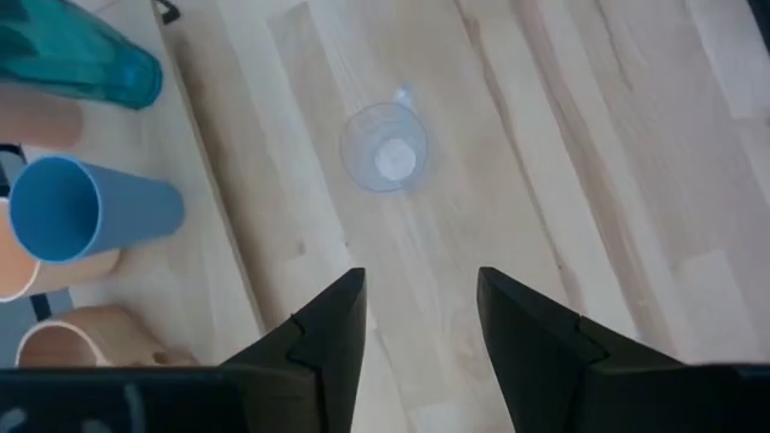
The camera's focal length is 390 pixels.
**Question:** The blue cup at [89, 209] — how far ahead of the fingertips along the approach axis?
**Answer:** 226 mm

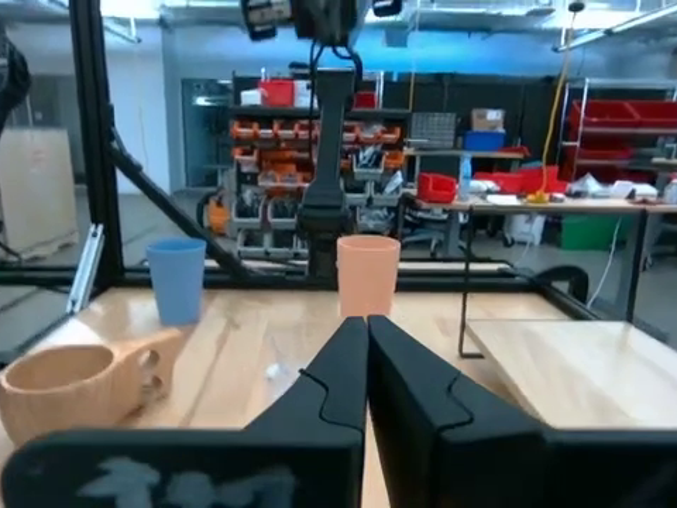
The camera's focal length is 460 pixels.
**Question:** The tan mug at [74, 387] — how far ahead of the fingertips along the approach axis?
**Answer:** 192 mm

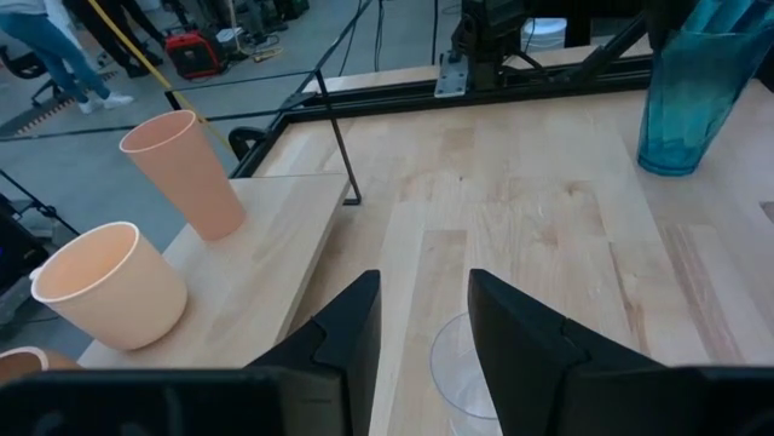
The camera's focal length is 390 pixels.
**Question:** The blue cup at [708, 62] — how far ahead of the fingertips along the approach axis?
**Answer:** 276 mm

